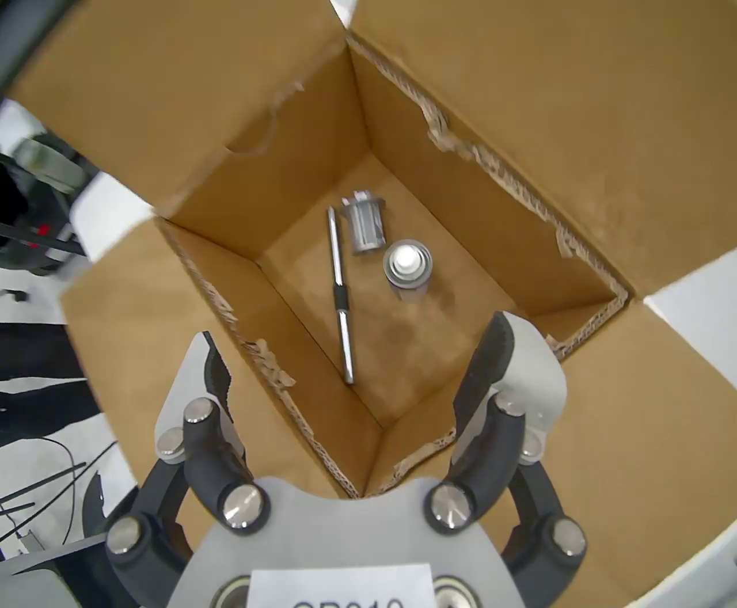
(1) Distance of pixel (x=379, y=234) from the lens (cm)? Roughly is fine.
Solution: 32 cm
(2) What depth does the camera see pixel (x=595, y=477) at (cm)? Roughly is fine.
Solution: 16 cm
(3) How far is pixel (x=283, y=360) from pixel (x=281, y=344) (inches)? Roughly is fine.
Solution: 1 in
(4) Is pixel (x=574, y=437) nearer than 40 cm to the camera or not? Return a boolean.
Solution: true
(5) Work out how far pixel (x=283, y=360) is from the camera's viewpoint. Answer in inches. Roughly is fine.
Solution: 10 in
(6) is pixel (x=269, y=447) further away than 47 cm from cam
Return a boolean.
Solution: false
